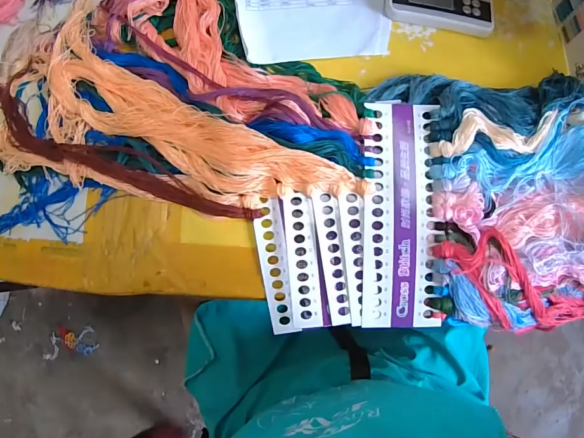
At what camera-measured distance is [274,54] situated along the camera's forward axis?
45.4 centimetres

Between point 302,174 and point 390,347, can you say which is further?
point 390,347

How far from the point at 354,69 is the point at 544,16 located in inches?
13.51

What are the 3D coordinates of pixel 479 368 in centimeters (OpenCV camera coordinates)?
(27.0, 22.5, 49.7)

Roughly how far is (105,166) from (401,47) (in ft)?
1.31

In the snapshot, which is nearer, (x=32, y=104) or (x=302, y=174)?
(x=302, y=174)

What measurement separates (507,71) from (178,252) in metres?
0.48

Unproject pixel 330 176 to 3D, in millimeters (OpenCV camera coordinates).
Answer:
(39, -43, 399)

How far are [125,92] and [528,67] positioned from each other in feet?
1.76

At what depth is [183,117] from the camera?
1.397 ft

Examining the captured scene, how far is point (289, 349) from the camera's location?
0.56 metres

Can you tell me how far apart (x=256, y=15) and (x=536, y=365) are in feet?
4.07

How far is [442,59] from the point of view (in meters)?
0.45

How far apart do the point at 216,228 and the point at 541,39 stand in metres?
0.53

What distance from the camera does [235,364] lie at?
0.53 meters

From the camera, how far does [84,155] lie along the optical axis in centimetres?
42.5

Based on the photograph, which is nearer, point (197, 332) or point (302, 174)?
point (302, 174)

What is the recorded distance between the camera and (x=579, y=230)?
0.37m

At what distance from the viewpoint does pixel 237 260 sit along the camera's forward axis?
0.43 metres

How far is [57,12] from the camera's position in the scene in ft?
1.58

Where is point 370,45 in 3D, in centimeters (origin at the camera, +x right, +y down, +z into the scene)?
(9.8, -22.1, 45.6)
